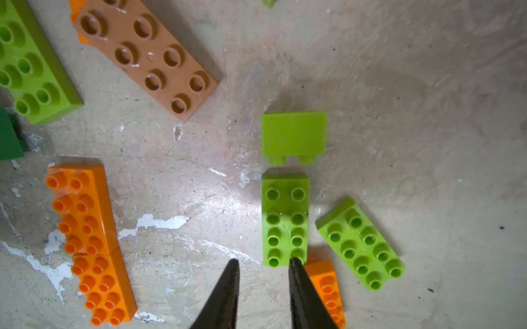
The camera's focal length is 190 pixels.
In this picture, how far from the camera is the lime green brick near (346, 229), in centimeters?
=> Roughly 13 cm
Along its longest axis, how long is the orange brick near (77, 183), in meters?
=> Roughly 0.06 m
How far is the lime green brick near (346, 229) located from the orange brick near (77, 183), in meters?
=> Roughly 0.19 m
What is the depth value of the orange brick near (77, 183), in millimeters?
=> Roughly 125 mm
